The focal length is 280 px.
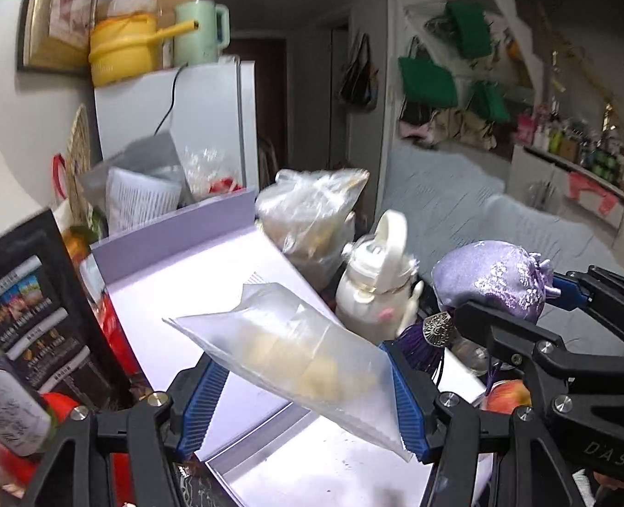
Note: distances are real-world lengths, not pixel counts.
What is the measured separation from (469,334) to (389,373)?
4.5 centimetres

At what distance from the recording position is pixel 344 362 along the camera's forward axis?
0.095 metres

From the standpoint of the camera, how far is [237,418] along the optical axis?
0.232 m

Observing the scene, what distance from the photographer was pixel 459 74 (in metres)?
1.705

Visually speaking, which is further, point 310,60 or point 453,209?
point 310,60

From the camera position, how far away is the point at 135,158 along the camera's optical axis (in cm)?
36.9

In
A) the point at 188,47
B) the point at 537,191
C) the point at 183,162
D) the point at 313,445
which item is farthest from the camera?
the point at 537,191

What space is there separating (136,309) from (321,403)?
0.264 meters

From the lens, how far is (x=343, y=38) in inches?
88.56

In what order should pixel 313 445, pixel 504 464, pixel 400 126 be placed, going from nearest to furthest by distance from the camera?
pixel 504 464
pixel 313 445
pixel 400 126

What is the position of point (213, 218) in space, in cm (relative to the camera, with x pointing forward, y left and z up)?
(33.9, 12.3, 4.5)

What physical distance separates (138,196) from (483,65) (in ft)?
8.931

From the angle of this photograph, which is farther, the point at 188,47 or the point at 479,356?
the point at 188,47

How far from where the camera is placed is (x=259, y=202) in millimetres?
416

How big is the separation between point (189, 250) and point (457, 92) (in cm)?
235.4

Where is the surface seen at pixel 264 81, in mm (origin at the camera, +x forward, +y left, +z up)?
(3143, 583, 2238)

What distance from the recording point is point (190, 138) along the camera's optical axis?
0.760 meters

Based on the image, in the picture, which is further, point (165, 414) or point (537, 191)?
point (537, 191)

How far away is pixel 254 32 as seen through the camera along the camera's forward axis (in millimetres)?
2711

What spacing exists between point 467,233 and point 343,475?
657mm

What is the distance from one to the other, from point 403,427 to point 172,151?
1.534 ft

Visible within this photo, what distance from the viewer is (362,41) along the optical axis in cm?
174.4

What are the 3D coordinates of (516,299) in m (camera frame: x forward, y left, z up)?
(0.097, -0.088, -0.018)
